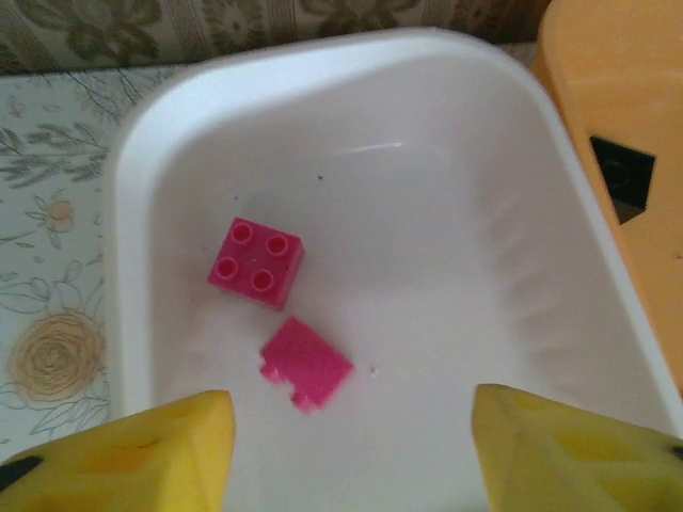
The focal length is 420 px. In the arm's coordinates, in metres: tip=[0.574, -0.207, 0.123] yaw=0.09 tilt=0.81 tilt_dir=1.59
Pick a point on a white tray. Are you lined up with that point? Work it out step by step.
White tray: pixel (128, 213)
Where the gripper would land if lowered vertically: (337, 409)
Error right in the image ≈ -0.076 m
Error up in the image ≈ 0.066 m
Image right, in the arm's axes = (cos(yaw), sin(yaw)) = (cos(0.09), sin(0.09)) = (0.996, 0.090)
Image up, in the arm's axes = (-sin(yaw), cos(yaw)) = (-0.090, 0.996)
Move = error right × image right + error up × image up = -0.076 × (0.996, 0.090) + 0.066 × (-0.090, 0.996) = (-0.082, 0.059) m
Target = tip + move = (0.574, -0.207) + (-0.082, 0.059) = (0.492, -0.148) m
Length of the move = √((-0.082)² + 0.059²) = 0.101 m
Lined up (within 0.02 m)? 0.101 ≥ 0.02, so no
